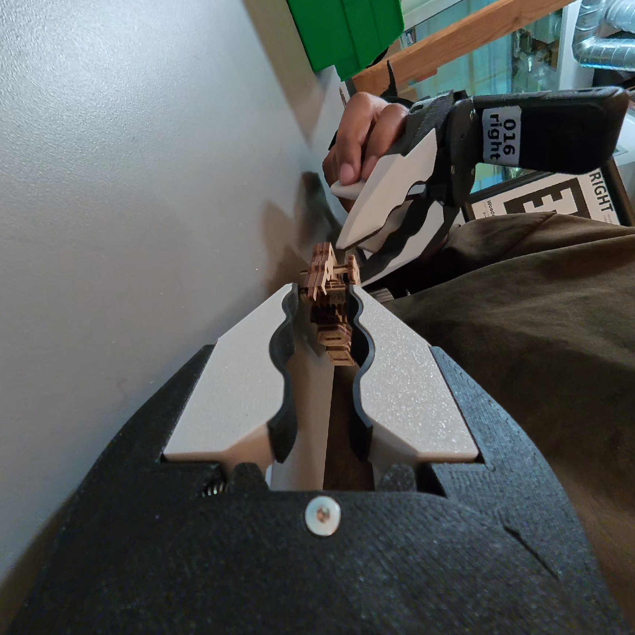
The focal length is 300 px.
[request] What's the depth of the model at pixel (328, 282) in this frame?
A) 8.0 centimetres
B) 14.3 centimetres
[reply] B
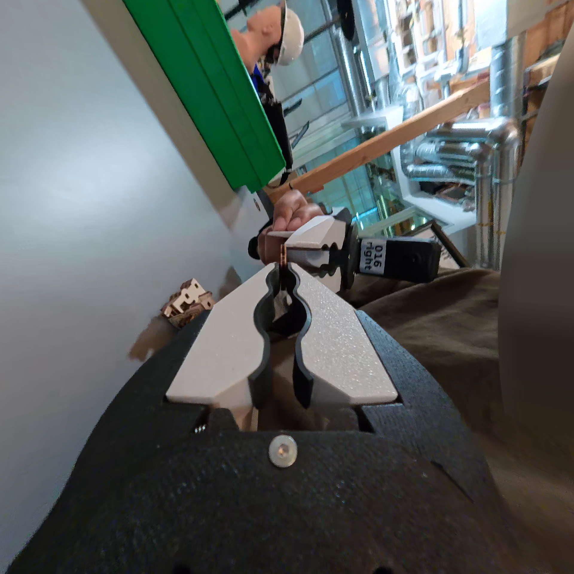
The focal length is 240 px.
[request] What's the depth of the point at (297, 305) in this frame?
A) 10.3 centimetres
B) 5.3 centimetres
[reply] A
